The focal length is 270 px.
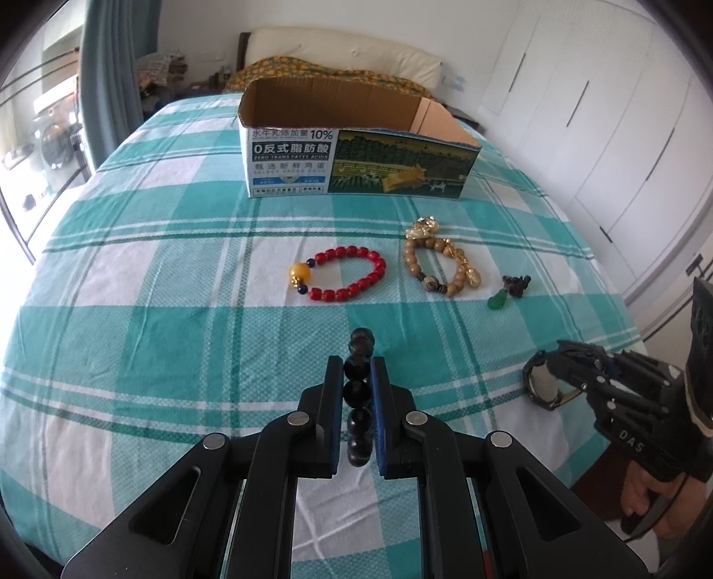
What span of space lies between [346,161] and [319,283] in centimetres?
13.8

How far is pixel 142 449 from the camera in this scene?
0.365ft

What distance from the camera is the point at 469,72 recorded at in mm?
1899

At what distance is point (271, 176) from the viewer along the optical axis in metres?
0.25

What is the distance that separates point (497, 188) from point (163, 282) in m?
0.50

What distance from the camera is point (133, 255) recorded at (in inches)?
7.55

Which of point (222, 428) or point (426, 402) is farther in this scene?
point (426, 402)

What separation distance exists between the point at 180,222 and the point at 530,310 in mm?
369

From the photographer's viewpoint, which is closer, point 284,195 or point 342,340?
point 342,340

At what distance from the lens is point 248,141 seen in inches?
8.38

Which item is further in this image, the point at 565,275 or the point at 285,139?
the point at 565,275

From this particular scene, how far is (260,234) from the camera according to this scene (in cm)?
23.5

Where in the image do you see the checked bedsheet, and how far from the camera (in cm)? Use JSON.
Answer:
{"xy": [178, 276], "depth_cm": 19.1}

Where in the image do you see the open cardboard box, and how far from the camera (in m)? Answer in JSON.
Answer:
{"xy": [357, 165], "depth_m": 0.268}

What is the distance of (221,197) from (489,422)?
1.063 ft

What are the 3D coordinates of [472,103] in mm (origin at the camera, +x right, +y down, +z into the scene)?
(1253, -2033, 2194)

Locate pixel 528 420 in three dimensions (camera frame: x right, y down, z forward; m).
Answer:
(0.140, 0.101, 0.173)

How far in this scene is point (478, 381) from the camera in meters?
0.19

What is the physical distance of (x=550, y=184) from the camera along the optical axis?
5.447 feet
